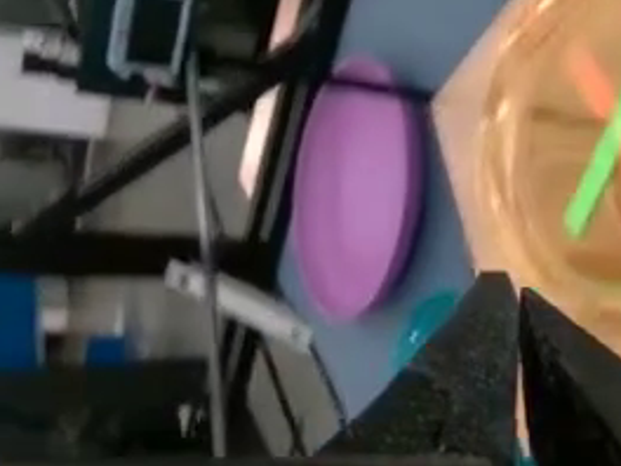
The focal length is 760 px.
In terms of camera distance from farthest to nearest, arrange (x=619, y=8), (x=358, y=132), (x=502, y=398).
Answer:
(x=358, y=132), (x=619, y=8), (x=502, y=398)

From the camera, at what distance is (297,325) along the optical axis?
0.69 m

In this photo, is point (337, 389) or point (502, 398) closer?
point (502, 398)

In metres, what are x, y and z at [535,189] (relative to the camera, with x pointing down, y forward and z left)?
(-0.019, 0.329, -0.101)

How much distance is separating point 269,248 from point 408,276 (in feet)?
0.85

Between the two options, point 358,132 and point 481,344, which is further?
point 358,132

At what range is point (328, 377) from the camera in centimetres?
63.8

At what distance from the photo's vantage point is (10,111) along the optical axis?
4.40 meters

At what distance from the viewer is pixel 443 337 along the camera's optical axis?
8.3cm

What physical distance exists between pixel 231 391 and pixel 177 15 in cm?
195.7

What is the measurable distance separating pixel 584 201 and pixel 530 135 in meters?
0.05

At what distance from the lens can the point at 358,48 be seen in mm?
615

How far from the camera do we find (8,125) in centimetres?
442.3

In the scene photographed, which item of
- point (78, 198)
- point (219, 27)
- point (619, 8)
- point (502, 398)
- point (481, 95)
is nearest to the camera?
point (502, 398)

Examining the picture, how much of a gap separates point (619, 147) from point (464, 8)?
0.706 feet

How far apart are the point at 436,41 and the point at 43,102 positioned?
4.26 m

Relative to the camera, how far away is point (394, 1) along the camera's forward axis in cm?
55.9

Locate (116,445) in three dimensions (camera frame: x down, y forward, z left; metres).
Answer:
(0.217, 0.845, 0.194)

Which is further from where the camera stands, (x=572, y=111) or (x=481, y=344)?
(x=572, y=111)

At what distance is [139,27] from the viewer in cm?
253.7

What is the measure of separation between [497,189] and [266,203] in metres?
0.43

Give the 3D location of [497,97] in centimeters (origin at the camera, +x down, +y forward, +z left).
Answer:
(-6.6, 35.9, -9.2)

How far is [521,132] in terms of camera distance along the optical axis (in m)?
0.34
